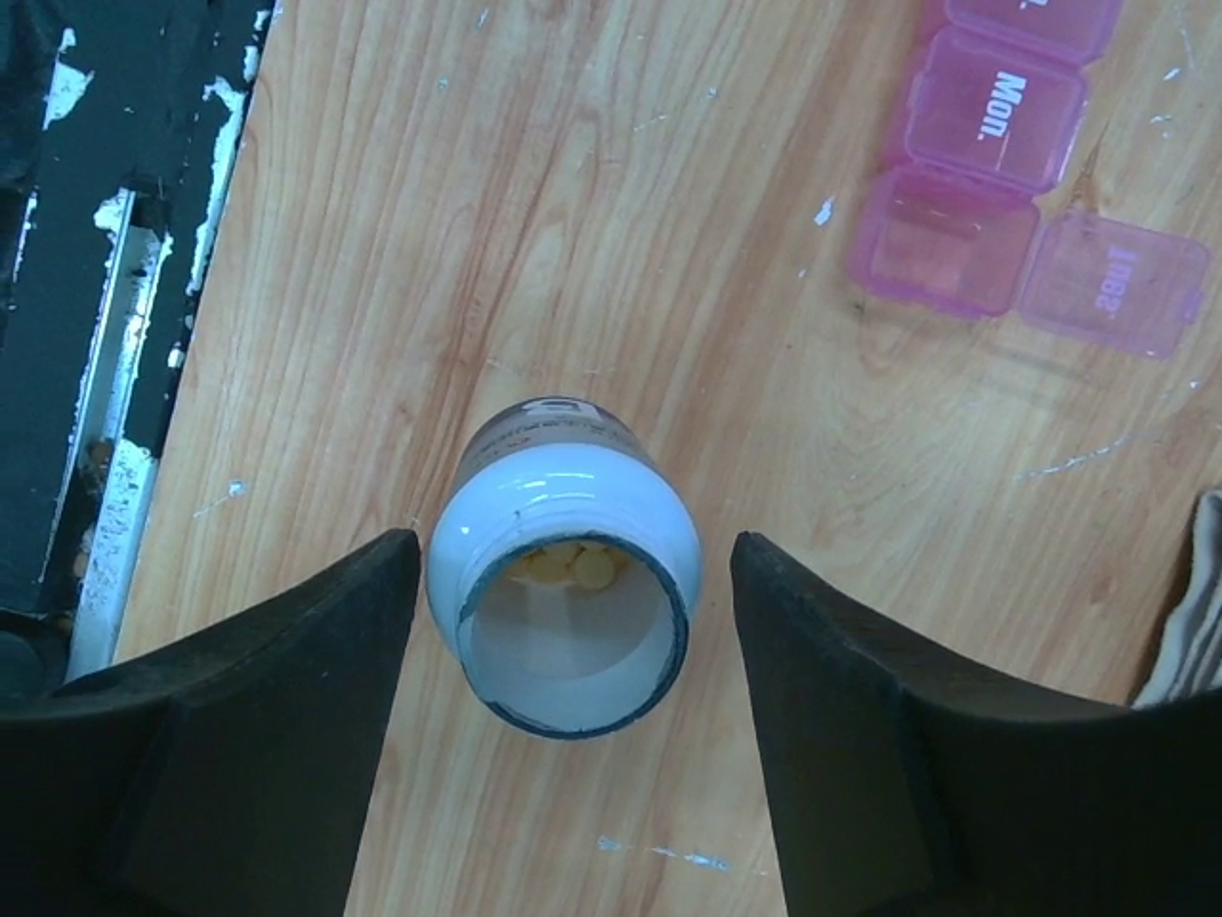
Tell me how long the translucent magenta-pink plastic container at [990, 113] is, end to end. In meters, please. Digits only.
0.040
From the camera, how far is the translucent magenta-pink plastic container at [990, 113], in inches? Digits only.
6.4
